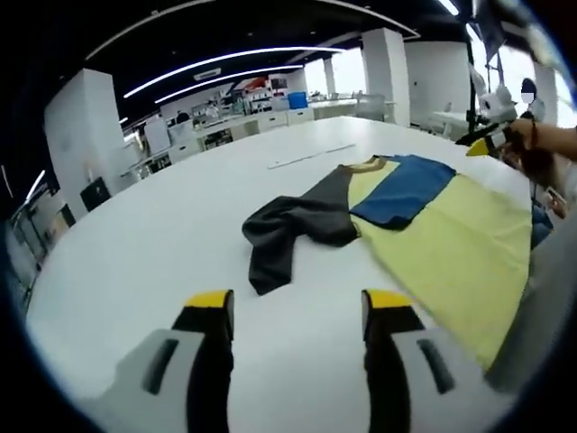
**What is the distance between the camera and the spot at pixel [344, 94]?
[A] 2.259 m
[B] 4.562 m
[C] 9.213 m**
B

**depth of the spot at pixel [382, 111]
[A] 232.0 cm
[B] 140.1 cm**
A

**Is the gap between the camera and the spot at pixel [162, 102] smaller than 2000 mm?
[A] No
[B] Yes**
A

